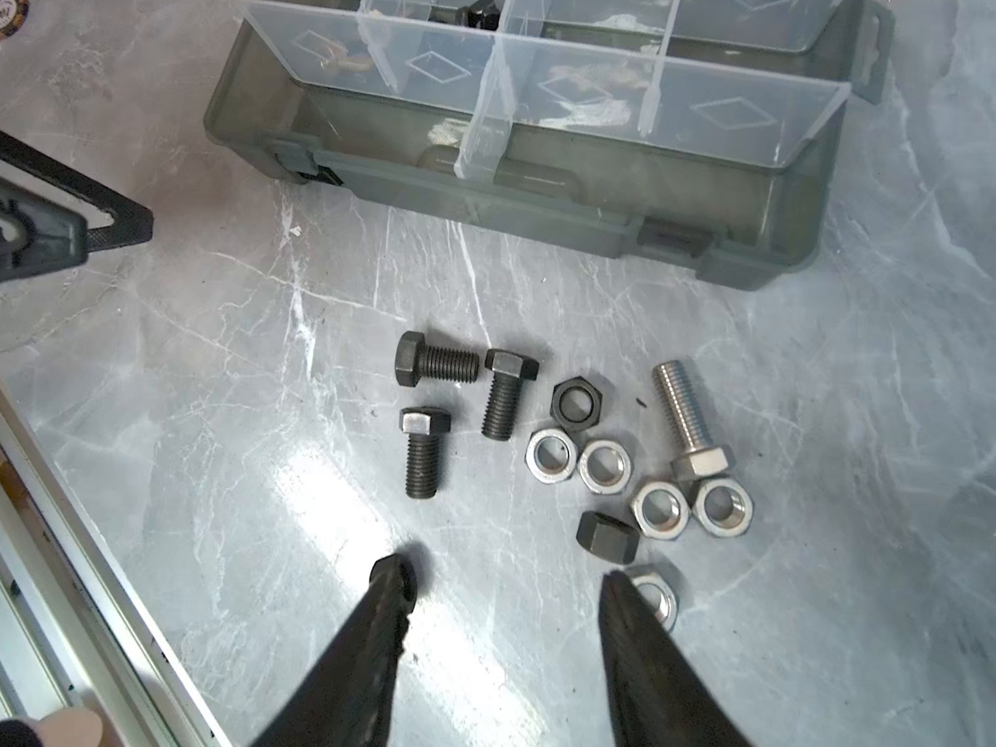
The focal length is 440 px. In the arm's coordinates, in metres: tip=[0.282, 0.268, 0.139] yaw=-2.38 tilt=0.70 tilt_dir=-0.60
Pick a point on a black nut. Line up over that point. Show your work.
Black nut: at (608, 538)
Spot straight below the gripper: (539, 509)
Error right in the picture ~ 0.031 m
Error up in the picture ~ -0.008 m
Picture right, in the arm's axes = (cos(yaw), sin(yaw)) = (cos(-2.38), sin(-2.38)) = (-0.724, -0.690)
Picture up, in the arm's axes = (-sin(yaw), cos(yaw)) = (0.690, -0.724)
Move = error right * picture right + error up * picture up = 0.031 * (-0.724, -0.690) + (-0.008) * (0.690, -0.724) = (-0.028, -0.016) m
Target = tip + move = (0.282, 0.268) + (-0.028, -0.016) = (0.254, 0.252) m
Length of the move = sqrt((-0.028)**2 + (-0.016)**2) = 0.032 m
Lined up before moving (within 0.02 m)? 0.032 >= 0.02, so no
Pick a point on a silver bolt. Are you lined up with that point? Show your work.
Silver bolt: at (704, 459)
Spot straight below the gripper: (539, 509)
Error right in the picture ~ 0.072 m
Error up in the picture ~ 0.024 m
Picture right, in the arm's axes = (cos(yaw), sin(yaw)) = (cos(-2.38), sin(-2.38)) = (-0.724, -0.690)
Picture up, in the arm's axes = (-sin(yaw), cos(yaw)) = (0.690, -0.724)
Move = error right * picture right + error up * picture up = 0.072 * (-0.724, -0.690) + 0.024 * (0.690, -0.724) = (-0.036, -0.067) m
Target = tip + move = (0.282, 0.268) + (-0.036, -0.067) = (0.246, 0.201) m
Length of the move = sqrt((-0.036)**2 + (-0.067)**2) = 0.076 m
Lined up (within 0.02 m)? 0.076 >= 0.02, so no
